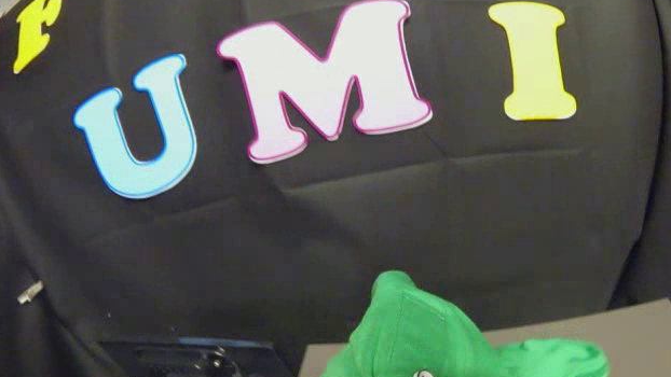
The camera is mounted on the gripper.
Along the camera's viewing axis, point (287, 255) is 0.75m out.
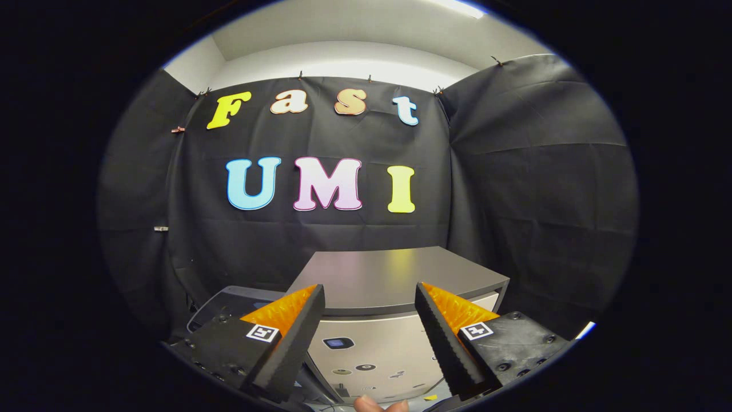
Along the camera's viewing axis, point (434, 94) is 1.10m out.
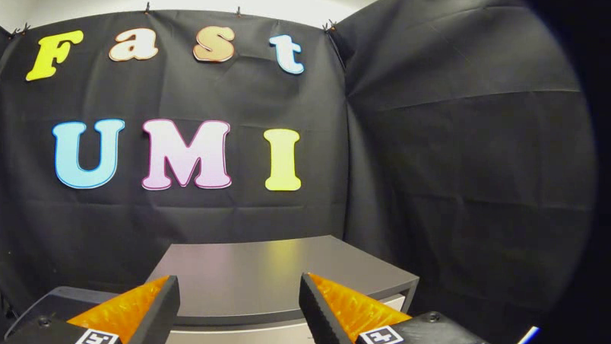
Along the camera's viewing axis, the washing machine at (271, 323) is 0.26m out.
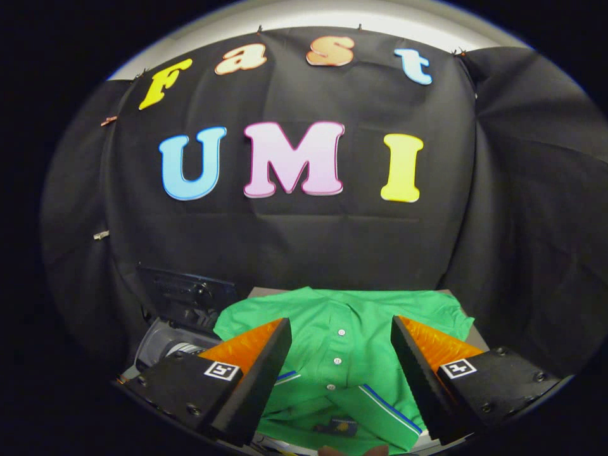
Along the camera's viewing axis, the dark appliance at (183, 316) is 0.45m out.
